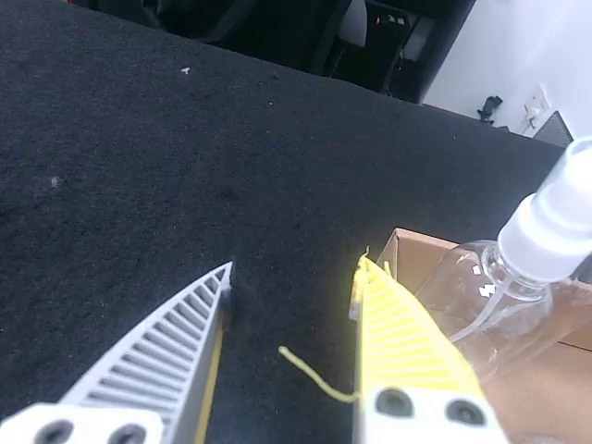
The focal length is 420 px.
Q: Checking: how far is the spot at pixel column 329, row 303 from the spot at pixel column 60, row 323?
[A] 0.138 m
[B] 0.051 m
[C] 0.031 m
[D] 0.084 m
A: A
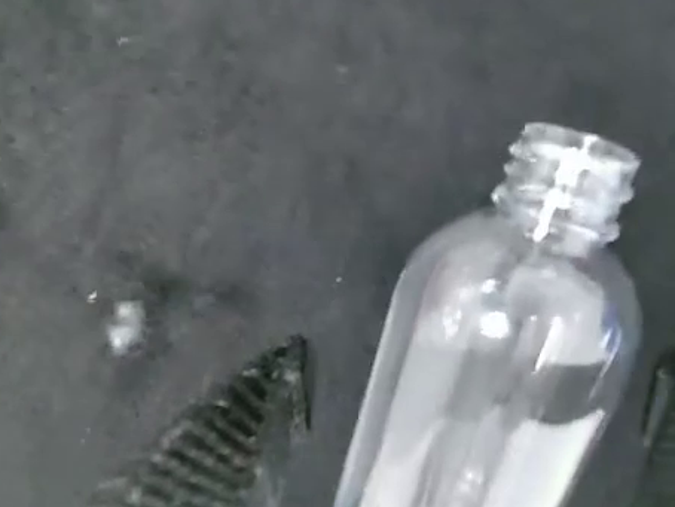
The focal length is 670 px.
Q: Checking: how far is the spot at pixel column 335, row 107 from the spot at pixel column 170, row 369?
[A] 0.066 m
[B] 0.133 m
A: A
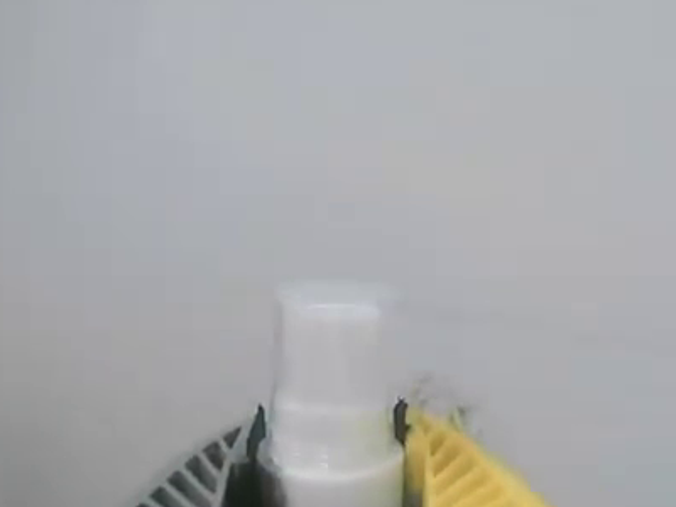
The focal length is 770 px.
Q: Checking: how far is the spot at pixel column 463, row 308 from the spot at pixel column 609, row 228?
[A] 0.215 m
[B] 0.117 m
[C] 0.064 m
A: B
